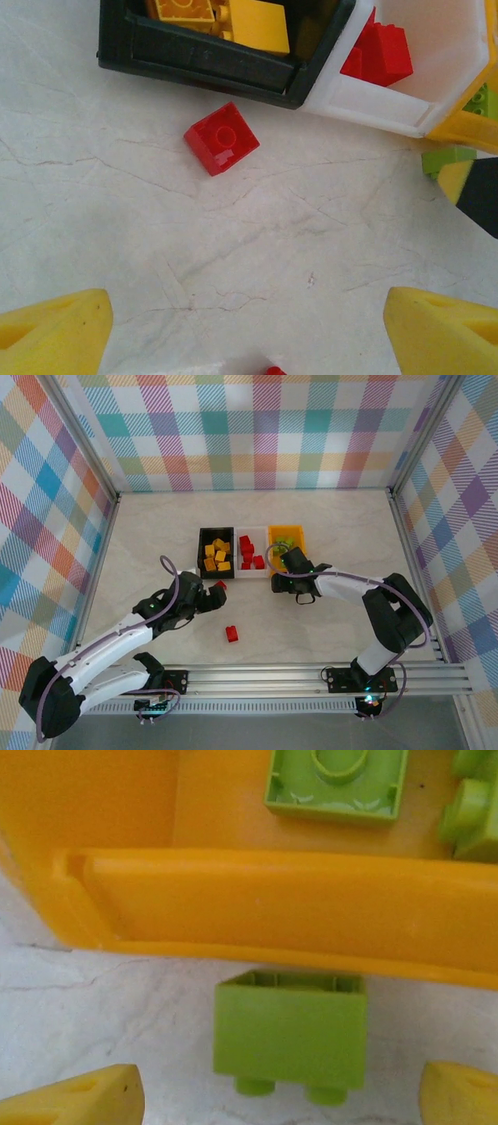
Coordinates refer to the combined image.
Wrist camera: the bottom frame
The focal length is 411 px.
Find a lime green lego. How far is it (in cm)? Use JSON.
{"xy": [290, 1033], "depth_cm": 8.3}
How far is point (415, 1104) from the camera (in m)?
0.11
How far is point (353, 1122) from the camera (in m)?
0.11
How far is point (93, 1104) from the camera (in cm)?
7.1
